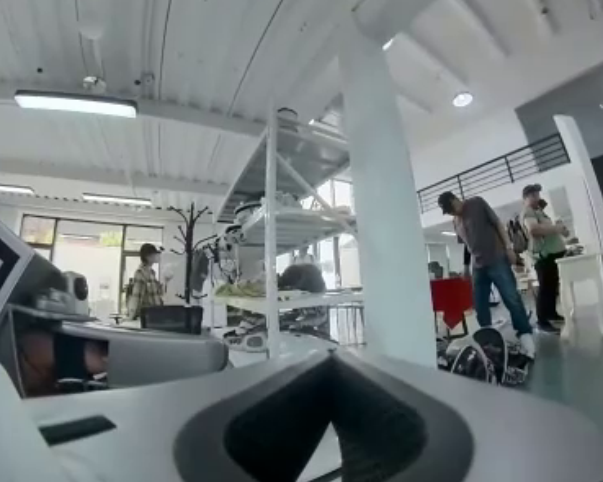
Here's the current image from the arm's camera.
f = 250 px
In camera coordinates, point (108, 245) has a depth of 462 centimeters.
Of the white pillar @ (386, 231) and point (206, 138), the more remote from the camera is point (206, 138).
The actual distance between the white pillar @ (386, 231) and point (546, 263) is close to 217 centimeters.
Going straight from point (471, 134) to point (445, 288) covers 501 centimeters.
